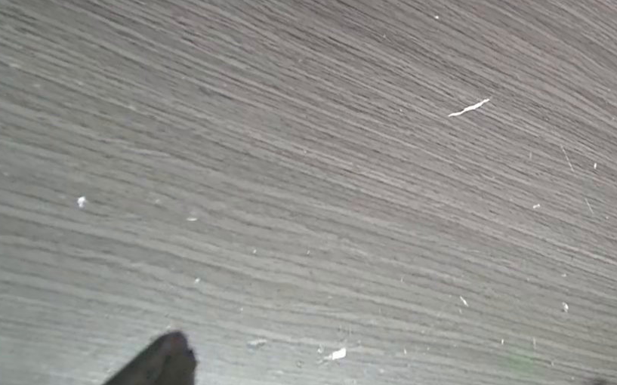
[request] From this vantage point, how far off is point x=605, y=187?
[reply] 10.1 inches
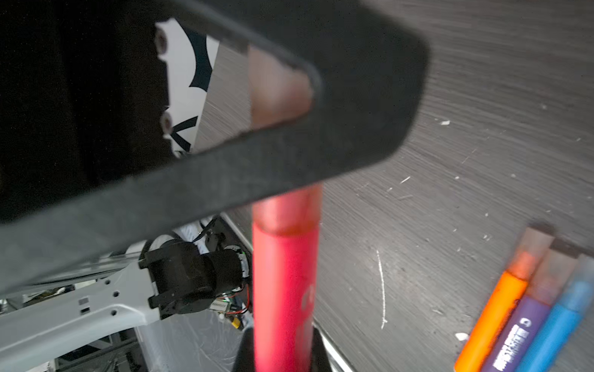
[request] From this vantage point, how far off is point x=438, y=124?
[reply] 9.6 inches
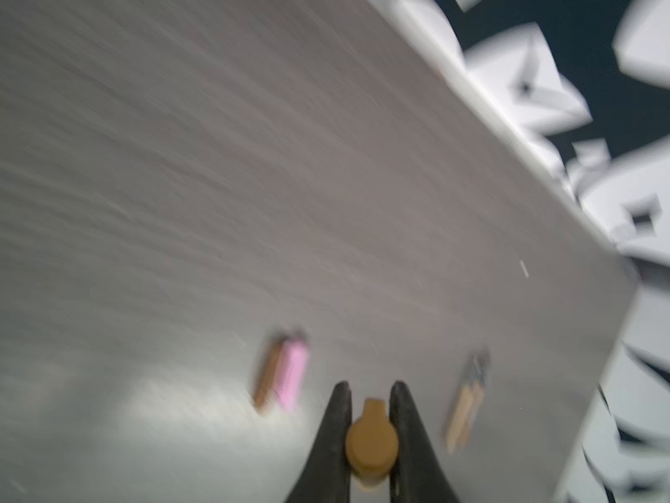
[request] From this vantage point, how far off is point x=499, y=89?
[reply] 11.7 inches
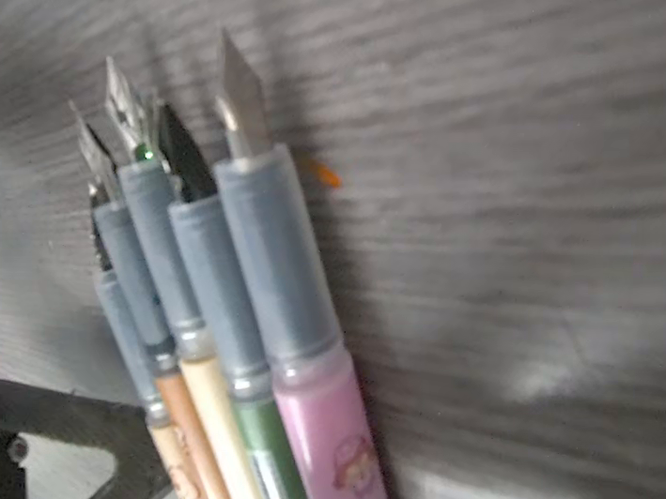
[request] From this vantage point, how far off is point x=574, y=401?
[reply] 2.7 inches
